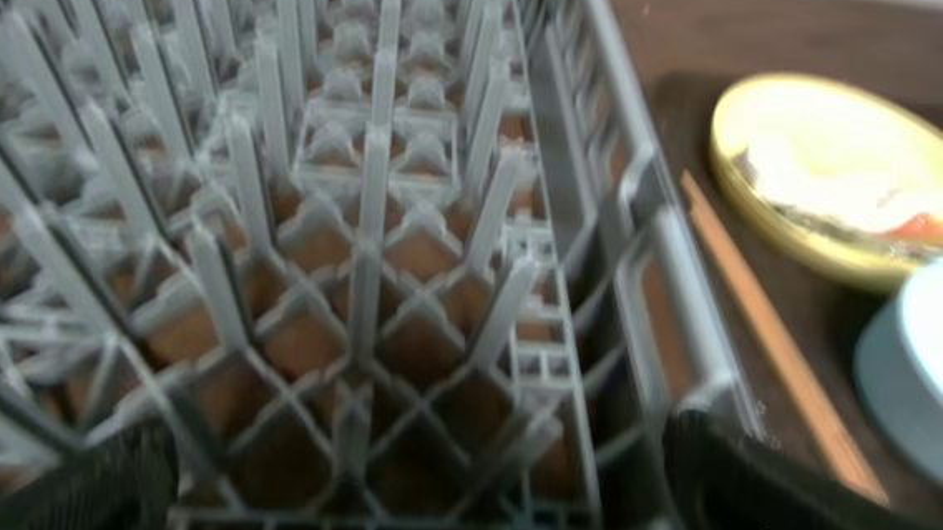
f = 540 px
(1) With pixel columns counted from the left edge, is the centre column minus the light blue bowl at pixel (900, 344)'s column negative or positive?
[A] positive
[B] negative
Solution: [B]
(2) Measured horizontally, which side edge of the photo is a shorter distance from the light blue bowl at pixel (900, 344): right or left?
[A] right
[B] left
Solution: [A]
